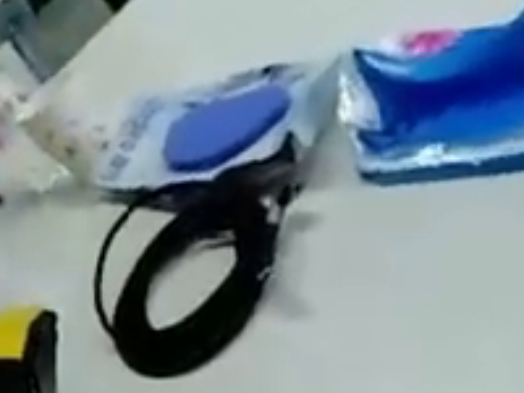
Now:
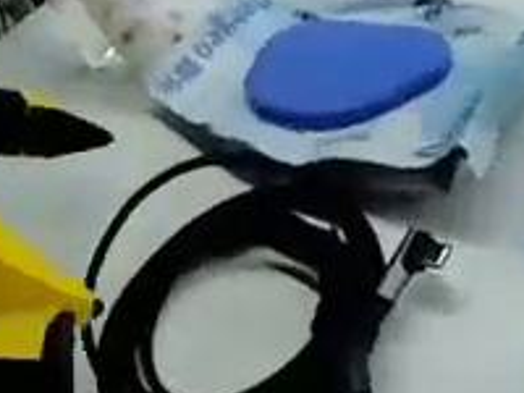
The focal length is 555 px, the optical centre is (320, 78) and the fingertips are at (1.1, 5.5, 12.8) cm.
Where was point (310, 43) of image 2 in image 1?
[199, 117]
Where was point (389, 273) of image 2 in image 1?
[271, 210]
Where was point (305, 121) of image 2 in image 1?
[207, 163]
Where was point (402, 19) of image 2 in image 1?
[256, 86]
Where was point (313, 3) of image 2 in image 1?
[194, 95]
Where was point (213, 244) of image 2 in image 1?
[167, 249]
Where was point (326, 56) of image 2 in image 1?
[211, 121]
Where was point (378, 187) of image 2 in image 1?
[260, 180]
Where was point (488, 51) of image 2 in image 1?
[307, 85]
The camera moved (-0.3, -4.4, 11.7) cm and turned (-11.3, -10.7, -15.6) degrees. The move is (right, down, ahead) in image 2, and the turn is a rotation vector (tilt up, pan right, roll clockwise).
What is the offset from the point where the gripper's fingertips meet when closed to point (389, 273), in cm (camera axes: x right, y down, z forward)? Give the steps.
Same point in image 1: (271, 210)
Lens distortion: small
Corrected for the turn = (271, 210) rotated by (11.3, 10.7, 15.6) degrees = (356, 95)
Shift in y = 95 - 273 = -178 px
Pixels from centre = 95 - 78 = 17 px
Depth = (focal length × move down - pixels from centre × move ahead) / shift = (555 × (-4.4) - 17 × 11.7) / (-178) = (-2442 - 198.9) / (-178) = -2640.9 / (-178) = 14.8 cm
Right of the camera ≈ 1.9 cm
Down from the camera ≈ 5.5 cm
Offset = (right, down, depth) - fingertips = (1.9, 5.5, 14.8) - (1.1, 5.5, 12.8) = (0.8, 0.0, 2.0) cm
Would closing now pinch that exact spot? no
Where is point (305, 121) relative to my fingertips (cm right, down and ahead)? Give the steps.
Same point in image 1: (207, 163)
Lens distortion: small
Corrected for the turn = (207, 163) rotated by (11.3, 10.7, 15.6) degrees = (308, 35)
Shift in y = 35 - 121 = -86 px
Pixels from centre = 35 - 78 = -43 px
Depth = (focal length × move down - pixels from centre × move ahead) / shift = (555 × (-4.4) - (-43) × 11.7) / (-86) = (-2442 - (-503.1)) / (-86) = -1938.9 / (-86) = 22.5 cm
Right of the camera = (x - centre x) × depth / focal length = (305 - 320) × 22.5 / 555 = -0.6 cm
Down from the camera = (y - centre y) × depth / focal length = (121 - 78) × 22.5 / 555 = 1.7 cm
Offset = (right, down, depth) - fingertips = (-0.6, 1.7, 22.5) - (1.1, 5.5, 12.8) = (-1.7, -3.8, 9.7) cm
Would closing now pinch that exact spot? no
